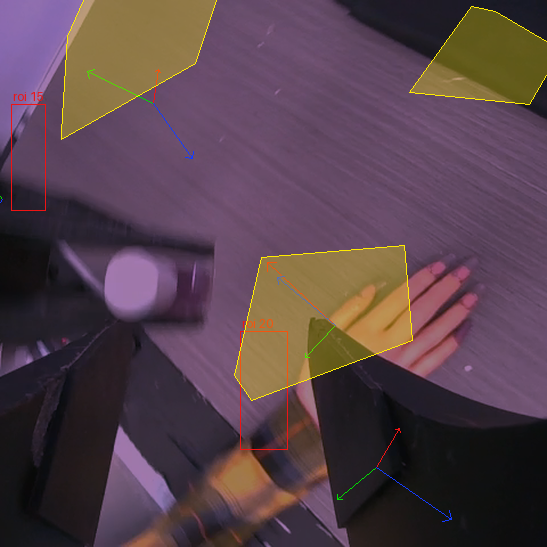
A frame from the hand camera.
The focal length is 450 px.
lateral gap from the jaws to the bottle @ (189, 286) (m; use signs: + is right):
-0.010
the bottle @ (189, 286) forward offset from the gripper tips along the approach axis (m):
0.018
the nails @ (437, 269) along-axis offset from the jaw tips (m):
0.146
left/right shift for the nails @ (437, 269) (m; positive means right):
0.170
